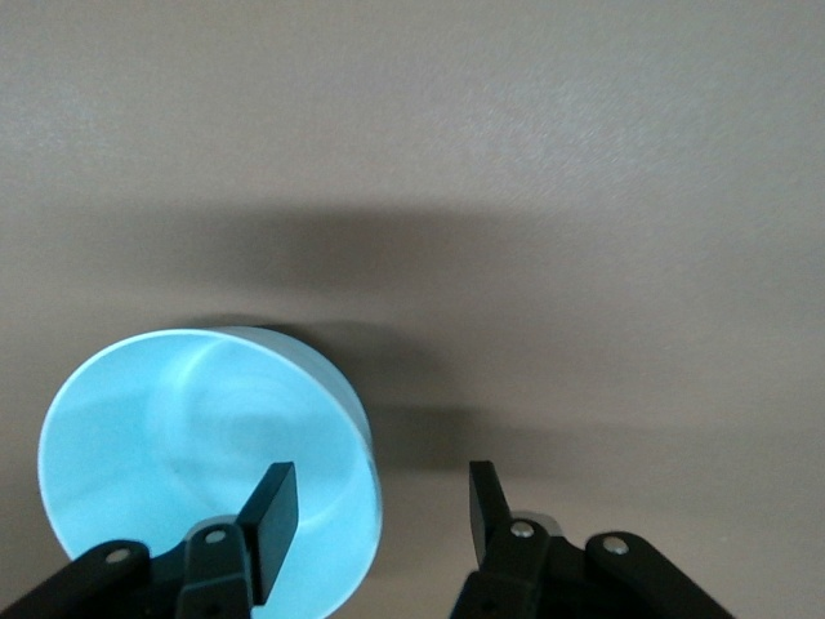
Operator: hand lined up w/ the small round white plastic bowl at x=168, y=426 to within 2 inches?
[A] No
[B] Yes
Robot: [A]
